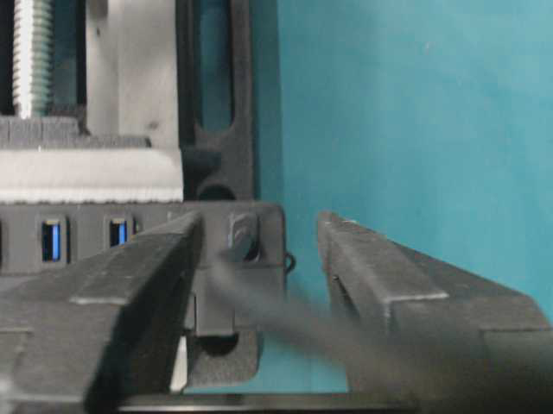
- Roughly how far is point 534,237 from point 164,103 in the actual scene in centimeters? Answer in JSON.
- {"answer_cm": 18.3}
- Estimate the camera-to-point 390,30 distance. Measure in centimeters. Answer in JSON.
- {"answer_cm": 26.1}
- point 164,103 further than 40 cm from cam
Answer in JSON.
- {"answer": false}
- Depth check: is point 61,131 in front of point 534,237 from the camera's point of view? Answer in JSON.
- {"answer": true}
